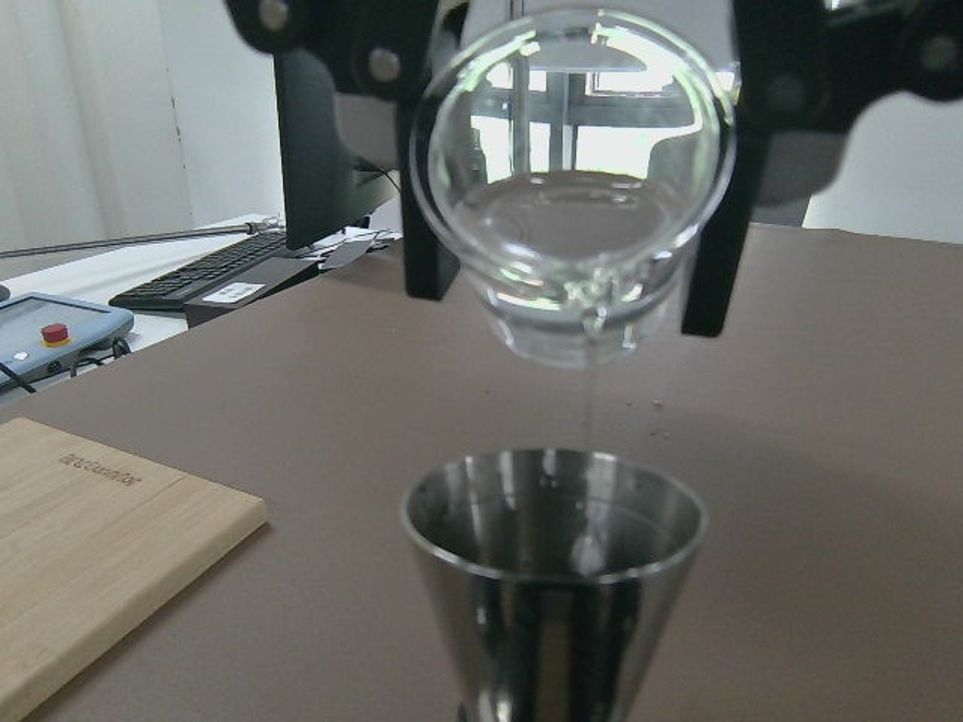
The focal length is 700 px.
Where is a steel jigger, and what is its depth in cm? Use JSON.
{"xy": [555, 558], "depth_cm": 12.4}
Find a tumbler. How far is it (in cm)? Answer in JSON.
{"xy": [572, 194], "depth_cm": 11.8}
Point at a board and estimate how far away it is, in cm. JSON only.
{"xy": [75, 528], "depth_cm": 40.2}
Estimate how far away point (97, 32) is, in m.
2.113
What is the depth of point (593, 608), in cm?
9.1
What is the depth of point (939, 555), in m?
0.406
